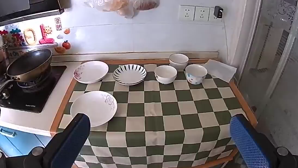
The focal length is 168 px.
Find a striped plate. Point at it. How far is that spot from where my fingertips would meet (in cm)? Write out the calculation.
Where the fingertips would meet: at (161, 112), depth ≈ 12.9 cm
Striped plate: at (129, 74), depth ≈ 90.4 cm
Ahead = object depth − fingertip depth = 90.4 − 12.9 = 77.5 cm
Right of the fingertips ≈ -17.0 cm
Down from the fingertips ≈ 1.1 cm
Total distance = √(ahead² + right² + down²) = √(77.5² + (-17.0)² + 1.1²) = 79.4 cm
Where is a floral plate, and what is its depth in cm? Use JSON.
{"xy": [91, 71], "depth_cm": 91.5}
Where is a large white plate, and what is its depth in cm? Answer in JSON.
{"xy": [93, 108], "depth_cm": 68.0}
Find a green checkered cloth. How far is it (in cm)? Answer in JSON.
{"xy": [161, 121], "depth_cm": 64.6}
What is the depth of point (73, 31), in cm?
90.7
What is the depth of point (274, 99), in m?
0.673
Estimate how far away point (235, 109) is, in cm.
70.3
